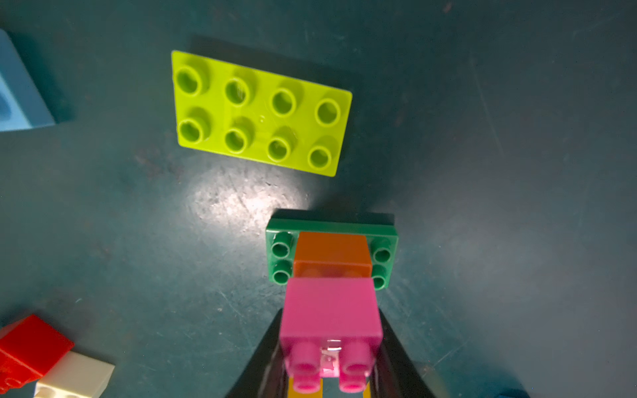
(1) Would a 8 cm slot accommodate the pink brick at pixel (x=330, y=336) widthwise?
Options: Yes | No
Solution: Yes
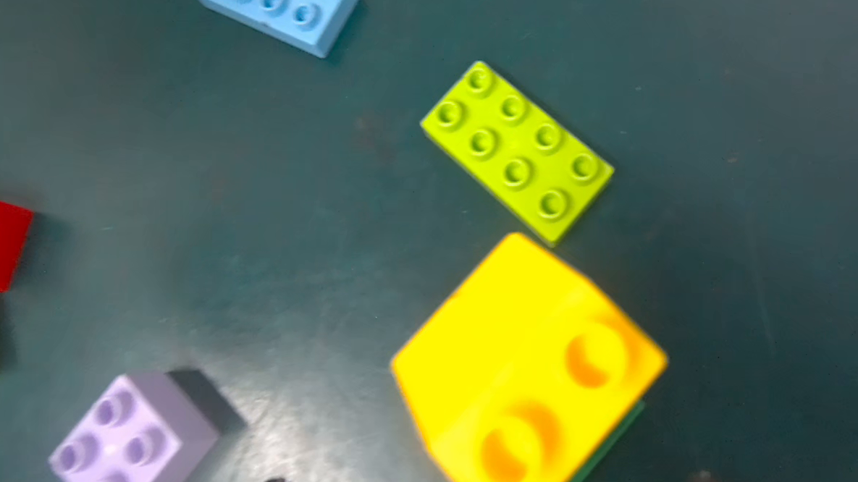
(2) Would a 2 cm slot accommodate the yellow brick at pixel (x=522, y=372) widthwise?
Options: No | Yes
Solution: No
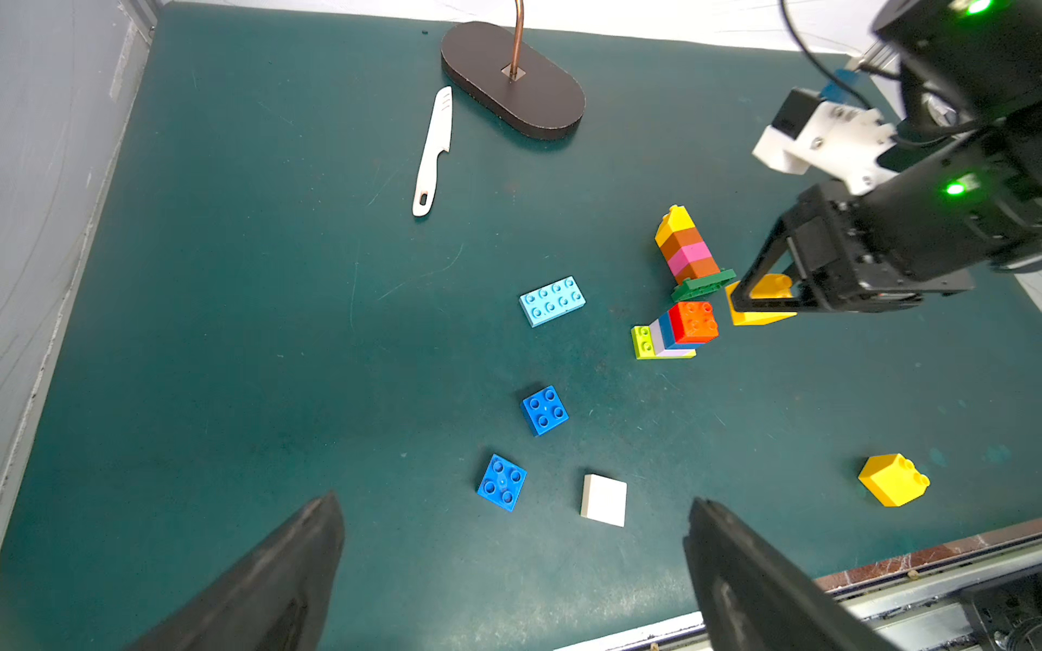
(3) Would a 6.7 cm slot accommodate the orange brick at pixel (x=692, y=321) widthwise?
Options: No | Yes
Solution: Yes
